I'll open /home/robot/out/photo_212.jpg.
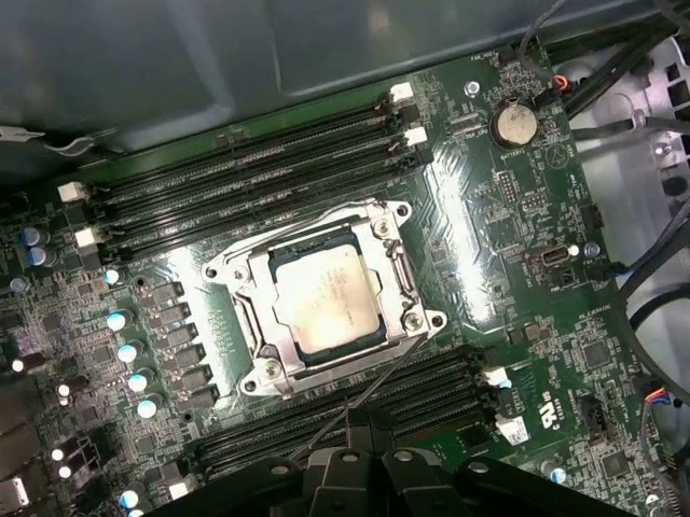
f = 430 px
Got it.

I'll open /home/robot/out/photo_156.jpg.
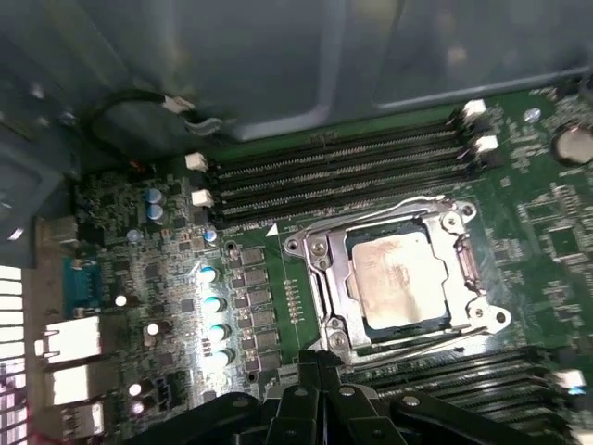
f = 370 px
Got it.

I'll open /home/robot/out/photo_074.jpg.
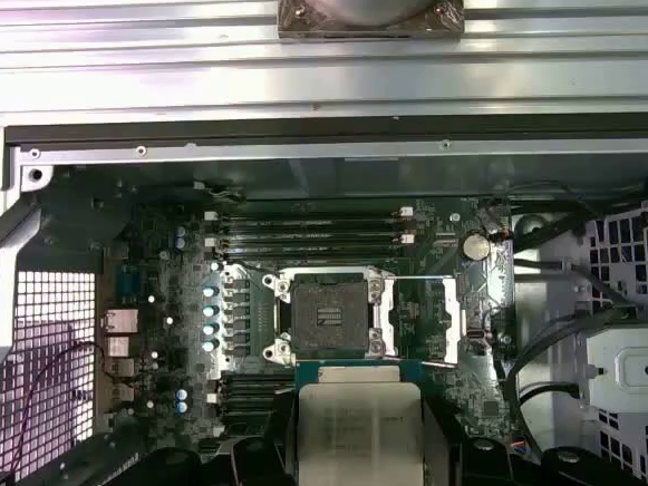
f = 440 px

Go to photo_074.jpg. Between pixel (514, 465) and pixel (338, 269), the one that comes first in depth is pixel (514, 465).
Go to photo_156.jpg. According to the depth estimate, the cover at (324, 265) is 187 millimeters from the camera.
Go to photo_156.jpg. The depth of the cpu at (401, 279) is 179 millimeters.
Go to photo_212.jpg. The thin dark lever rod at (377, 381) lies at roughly 204 millimeters from the camera.
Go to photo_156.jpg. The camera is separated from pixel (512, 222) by 192 millimeters.
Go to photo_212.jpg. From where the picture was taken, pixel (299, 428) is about 201 millimeters away.
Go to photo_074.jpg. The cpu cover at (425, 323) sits 338 millimeters from the camera.
